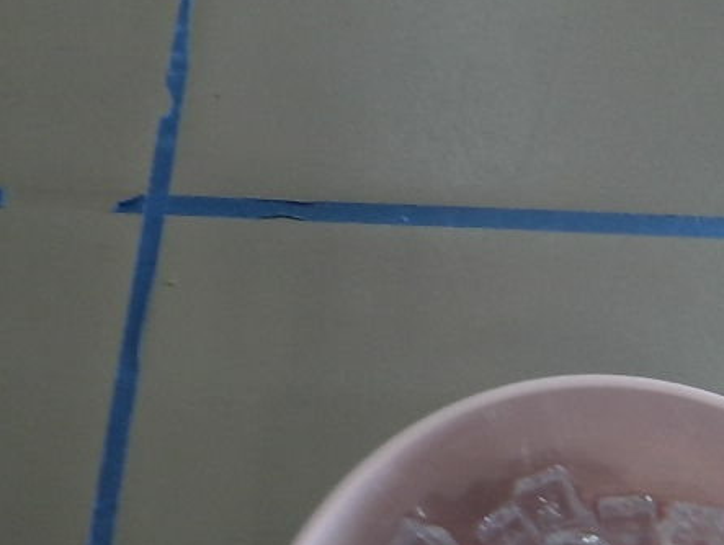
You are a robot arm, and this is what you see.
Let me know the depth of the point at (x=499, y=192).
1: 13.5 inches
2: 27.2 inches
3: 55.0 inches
1
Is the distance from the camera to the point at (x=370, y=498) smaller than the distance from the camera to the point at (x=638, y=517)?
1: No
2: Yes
2
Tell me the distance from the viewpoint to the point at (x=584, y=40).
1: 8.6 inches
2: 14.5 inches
2
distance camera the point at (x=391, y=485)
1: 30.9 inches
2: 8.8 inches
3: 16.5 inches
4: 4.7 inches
2
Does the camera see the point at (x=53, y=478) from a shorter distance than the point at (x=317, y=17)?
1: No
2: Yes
2
